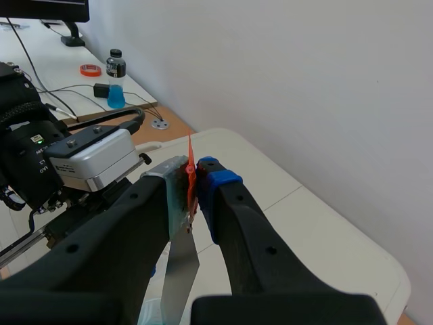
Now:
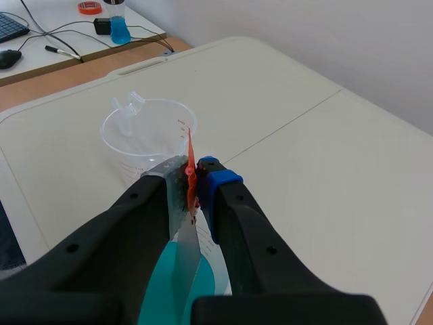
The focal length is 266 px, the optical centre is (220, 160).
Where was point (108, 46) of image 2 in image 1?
[104, 109]
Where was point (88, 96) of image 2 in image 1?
hidden
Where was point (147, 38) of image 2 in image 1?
[139, 105]
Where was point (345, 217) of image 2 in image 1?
hidden
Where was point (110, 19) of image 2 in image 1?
[110, 86]
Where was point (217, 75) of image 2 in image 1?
hidden
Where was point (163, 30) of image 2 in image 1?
[155, 99]
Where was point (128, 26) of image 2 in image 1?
[124, 93]
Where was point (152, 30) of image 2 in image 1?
[145, 98]
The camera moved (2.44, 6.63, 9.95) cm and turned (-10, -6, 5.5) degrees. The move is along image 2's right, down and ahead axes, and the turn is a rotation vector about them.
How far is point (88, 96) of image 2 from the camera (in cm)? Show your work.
Match in image 1: hidden, so can't triangulate
Estimated depth ≈ 42.3 cm
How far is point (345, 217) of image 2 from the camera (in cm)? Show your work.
Match in image 1: hidden, so can't triangulate
Estimated depth ≈ 32.2 cm
